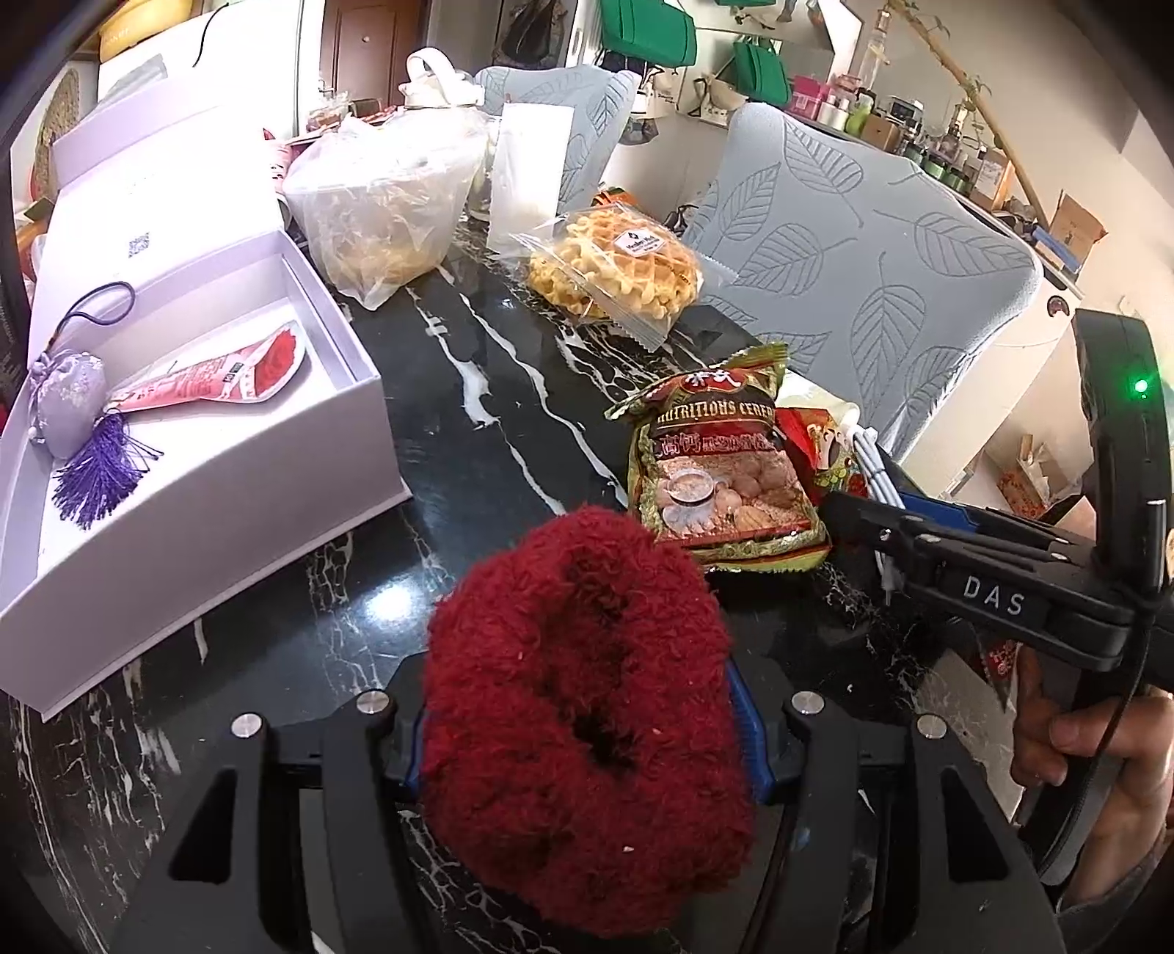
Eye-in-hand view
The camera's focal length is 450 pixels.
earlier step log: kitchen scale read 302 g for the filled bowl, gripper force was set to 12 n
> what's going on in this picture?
a gripper is holding a fuzzy red item over a cluttered table with an open box, packaged snacks and a plastic bag, while a hand holds another gripper device on the right.
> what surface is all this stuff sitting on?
a shiny black marble-look tabletop with white veins
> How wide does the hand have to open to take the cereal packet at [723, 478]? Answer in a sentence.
The width across the cereal packet at [723, 478] works out to 6.3 centimetres.
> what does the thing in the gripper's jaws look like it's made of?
fluffy, fuzzy fabric or yarn
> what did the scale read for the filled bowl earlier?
the scale read 302 g for the filled bowl.
